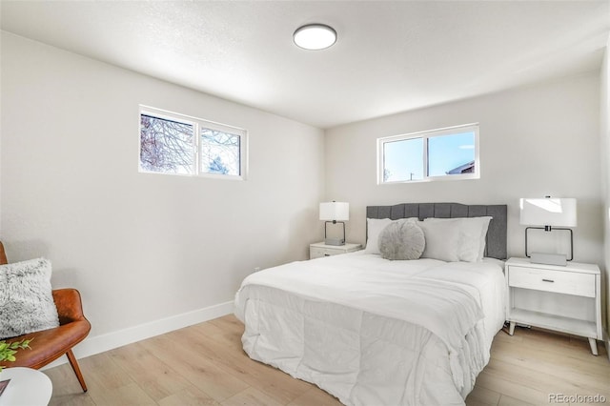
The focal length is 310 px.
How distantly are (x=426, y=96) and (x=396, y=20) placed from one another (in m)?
1.60

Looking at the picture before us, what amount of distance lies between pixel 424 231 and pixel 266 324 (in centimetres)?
194

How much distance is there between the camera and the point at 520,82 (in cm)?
311

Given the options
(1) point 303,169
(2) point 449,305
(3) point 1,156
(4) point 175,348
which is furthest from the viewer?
(1) point 303,169

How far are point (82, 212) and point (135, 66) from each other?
1354mm

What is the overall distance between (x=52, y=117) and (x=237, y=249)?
84.3 inches

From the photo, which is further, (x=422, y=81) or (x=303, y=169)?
(x=303, y=169)

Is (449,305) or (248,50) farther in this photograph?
(248,50)

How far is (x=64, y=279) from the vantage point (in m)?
2.49

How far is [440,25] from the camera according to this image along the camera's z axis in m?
2.16

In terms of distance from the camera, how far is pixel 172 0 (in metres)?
1.89

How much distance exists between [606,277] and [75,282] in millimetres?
4470

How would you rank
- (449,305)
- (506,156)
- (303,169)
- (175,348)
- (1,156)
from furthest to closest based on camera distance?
1. (303,169)
2. (506,156)
3. (175,348)
4. (1,156)
5. (449,305)

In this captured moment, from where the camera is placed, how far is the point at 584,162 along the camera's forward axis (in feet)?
9.71

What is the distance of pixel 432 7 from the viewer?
6.45ft

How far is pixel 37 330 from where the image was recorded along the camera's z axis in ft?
6.38

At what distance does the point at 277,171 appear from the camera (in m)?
4.29

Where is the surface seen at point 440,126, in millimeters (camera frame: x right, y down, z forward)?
(1684, -952, 3854)

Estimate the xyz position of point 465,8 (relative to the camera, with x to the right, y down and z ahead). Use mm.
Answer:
(1018, -1235, 1969)

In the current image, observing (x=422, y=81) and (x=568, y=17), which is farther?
(x=422, y=81)

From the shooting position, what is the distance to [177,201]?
126 inches

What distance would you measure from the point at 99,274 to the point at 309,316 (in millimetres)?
1872

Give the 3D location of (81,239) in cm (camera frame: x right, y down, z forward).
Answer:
(-186, 30, 258)
